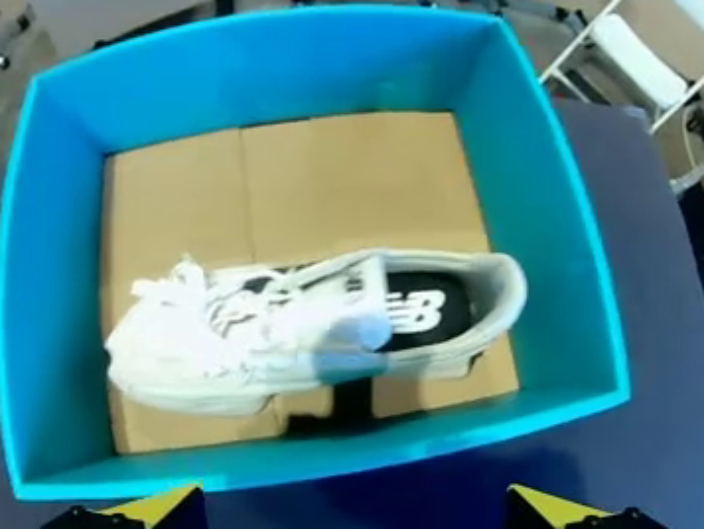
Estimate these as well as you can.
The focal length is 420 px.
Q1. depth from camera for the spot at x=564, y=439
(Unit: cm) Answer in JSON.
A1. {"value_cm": 32.5}

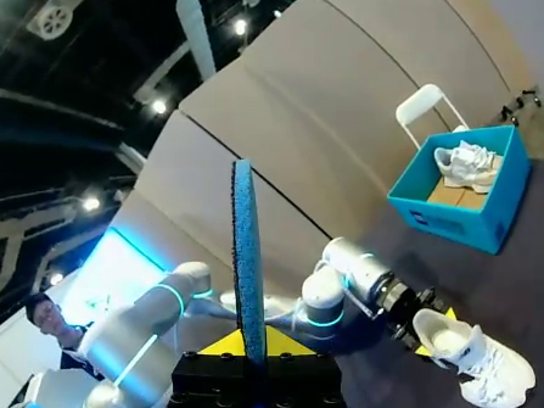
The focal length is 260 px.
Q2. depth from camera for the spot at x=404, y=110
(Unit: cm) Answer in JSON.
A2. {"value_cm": 161.9}

